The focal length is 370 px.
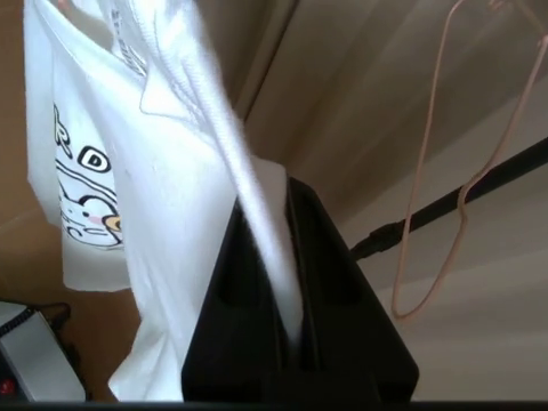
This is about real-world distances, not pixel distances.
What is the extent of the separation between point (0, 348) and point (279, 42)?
3.052 feet

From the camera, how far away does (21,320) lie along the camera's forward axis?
2.616 ft

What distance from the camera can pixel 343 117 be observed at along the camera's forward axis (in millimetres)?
838

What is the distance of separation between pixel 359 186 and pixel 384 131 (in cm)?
16.9

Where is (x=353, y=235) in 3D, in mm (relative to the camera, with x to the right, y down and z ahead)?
(220, 85, 1042)

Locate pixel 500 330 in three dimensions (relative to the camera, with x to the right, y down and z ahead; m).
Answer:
(0.496, 0.275, 0.829)

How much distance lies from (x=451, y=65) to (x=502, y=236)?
32.9 cm

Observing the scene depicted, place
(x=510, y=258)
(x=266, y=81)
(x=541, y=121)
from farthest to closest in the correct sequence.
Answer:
(x=266, y=81), (x=510, y=258), (x=541, y=121)

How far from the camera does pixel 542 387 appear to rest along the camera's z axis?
2.715ft

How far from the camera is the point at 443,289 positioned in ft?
2.866

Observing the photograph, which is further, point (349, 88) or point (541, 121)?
point (349, 88)

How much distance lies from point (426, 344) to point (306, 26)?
0.900 m

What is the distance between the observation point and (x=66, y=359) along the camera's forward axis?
2.649ft

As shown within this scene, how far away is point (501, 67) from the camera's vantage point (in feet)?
1.849

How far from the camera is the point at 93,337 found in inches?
41.15

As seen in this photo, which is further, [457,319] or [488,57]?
[457,319]

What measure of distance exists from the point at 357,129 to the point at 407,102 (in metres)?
0.134

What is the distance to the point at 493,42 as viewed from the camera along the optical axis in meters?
0.557

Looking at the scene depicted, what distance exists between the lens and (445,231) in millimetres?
830

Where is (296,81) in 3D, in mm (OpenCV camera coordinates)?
(53, -300, 892)

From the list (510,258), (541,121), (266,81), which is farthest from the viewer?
(266,81)

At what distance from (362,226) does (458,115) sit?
0.418m

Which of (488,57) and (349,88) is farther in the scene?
(349,88)
